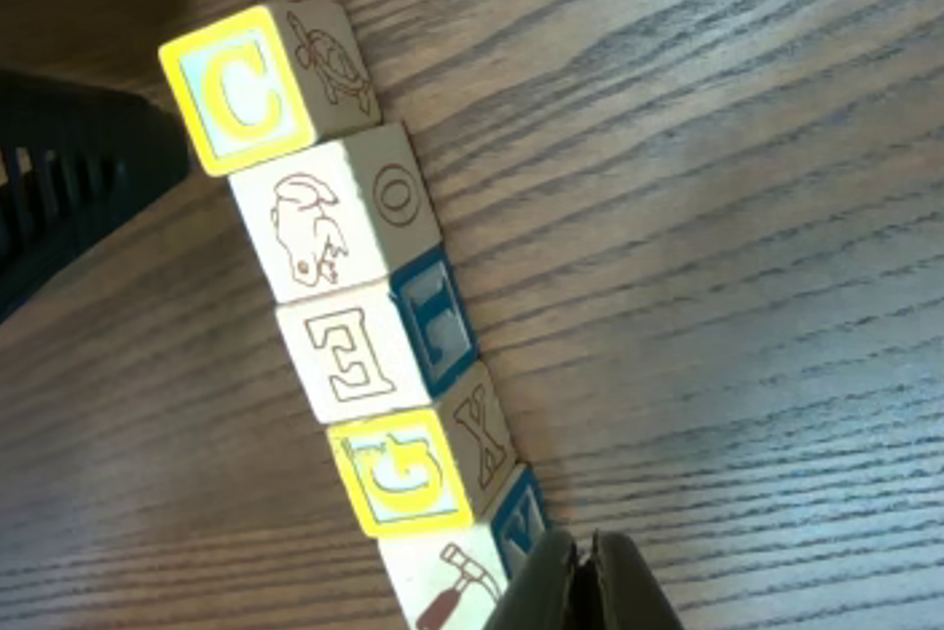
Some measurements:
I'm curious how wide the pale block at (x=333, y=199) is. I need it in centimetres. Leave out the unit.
3.9
